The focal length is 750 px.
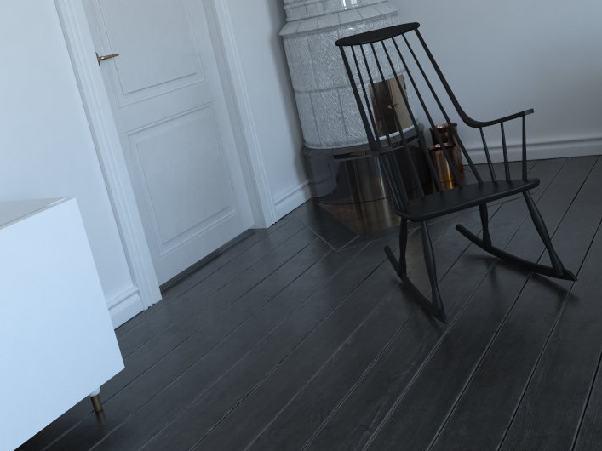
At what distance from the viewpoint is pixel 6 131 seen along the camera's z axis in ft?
9.38

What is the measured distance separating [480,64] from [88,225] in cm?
251

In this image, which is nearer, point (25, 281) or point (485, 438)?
point (485, 438)

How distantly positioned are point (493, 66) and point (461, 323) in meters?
2.25

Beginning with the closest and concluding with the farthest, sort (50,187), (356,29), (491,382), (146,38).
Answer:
(491,382)
(50,187)
(146,38)
(356,29)

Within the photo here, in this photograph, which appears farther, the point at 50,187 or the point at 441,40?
the point at 441,40

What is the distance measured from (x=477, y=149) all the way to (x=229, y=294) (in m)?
2.00

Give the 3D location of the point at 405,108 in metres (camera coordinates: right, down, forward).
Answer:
(0.61, -0.68, 4.33)

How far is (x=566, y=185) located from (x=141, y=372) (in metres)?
2.32

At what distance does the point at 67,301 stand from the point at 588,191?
8.36 feet

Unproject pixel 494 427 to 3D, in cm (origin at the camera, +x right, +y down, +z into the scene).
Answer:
(51, 53, 202)

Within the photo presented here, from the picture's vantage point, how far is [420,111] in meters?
4.70

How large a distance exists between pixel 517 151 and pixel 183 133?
201 centimetres

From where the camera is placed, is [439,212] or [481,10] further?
[481,10]

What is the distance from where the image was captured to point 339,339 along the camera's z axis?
272cm

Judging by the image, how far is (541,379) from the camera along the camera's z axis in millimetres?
2182

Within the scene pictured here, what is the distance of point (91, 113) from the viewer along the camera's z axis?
3.18m

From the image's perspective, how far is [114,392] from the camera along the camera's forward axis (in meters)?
2.71

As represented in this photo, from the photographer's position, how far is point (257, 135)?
4204 millimetres

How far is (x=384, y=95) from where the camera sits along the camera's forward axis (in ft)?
13.9

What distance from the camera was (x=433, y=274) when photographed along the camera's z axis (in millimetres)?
2630

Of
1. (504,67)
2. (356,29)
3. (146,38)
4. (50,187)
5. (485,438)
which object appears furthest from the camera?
(504,67)

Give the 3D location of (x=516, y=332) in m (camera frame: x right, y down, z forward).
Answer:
(0.71, 0.35, 2.48)
